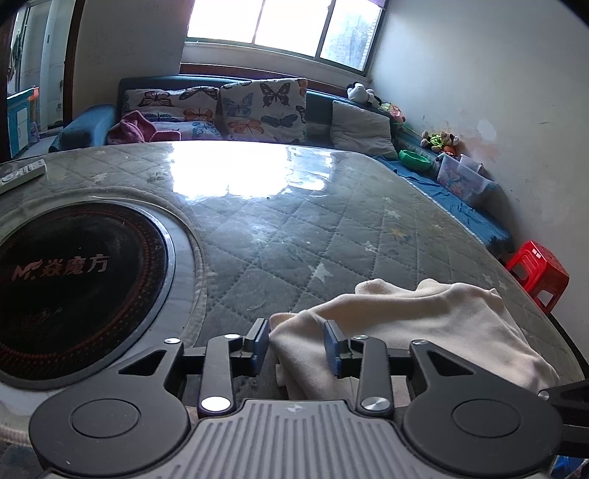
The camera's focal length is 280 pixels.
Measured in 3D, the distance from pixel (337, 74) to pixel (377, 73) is 0.50 meters.
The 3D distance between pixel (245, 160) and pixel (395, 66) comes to 2.86 meters.
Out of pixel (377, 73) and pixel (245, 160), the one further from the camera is pixel (377, 73).
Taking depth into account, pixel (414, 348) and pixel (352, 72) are 3.31 meters apart.
